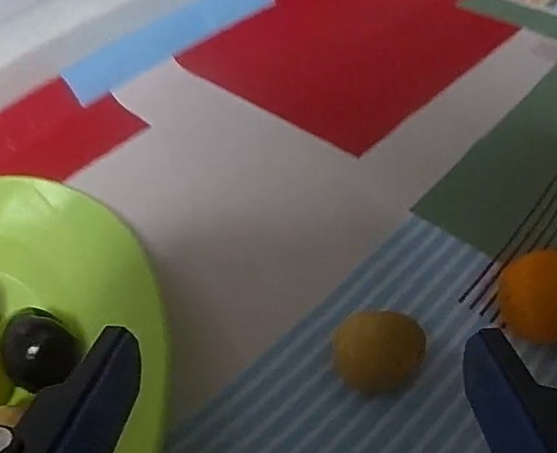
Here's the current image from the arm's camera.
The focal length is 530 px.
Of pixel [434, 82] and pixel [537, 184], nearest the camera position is pixel [537, 184].
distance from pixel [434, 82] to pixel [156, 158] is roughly 15.2 centimetres
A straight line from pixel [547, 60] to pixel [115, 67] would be 26.3 centimetres long.
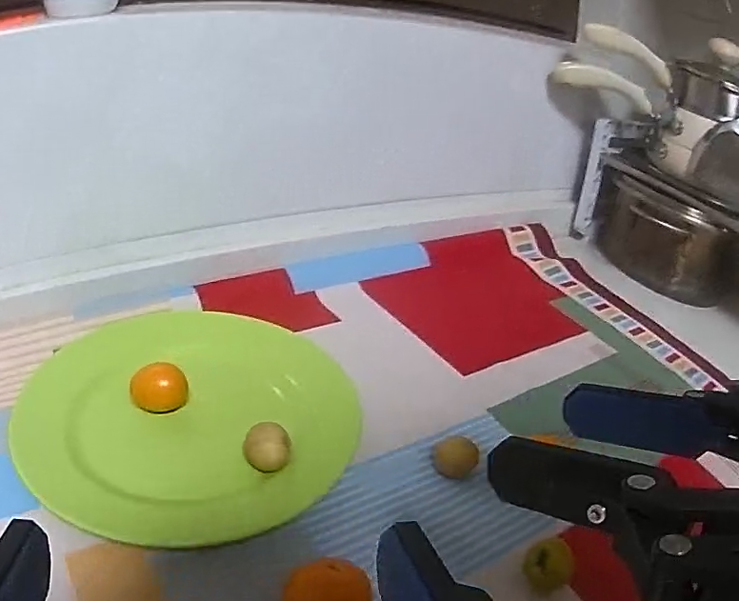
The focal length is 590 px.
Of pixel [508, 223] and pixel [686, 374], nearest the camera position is pixel [686, 374].
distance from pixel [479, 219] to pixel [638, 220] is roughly 20.3 centimetres
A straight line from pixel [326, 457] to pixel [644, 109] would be 56.6 centimetres long.
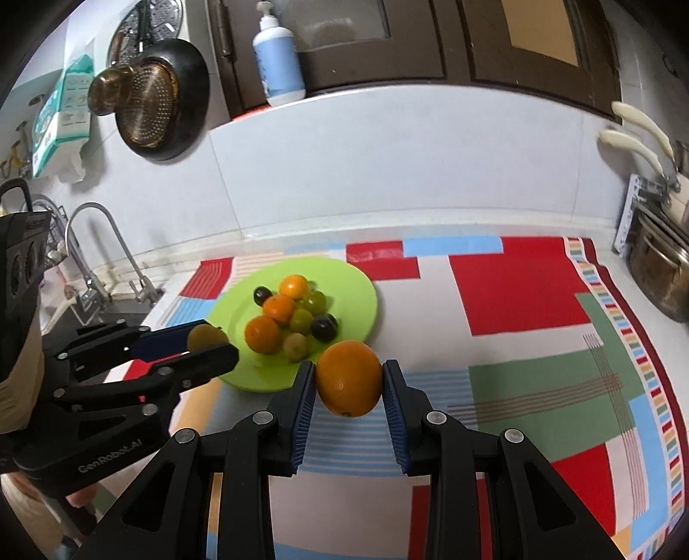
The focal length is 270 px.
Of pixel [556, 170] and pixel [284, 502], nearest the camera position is pixel [284, 502].
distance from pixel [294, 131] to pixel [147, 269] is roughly 48.0 centimetres
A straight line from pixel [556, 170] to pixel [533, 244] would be 13.0 centimetres long.
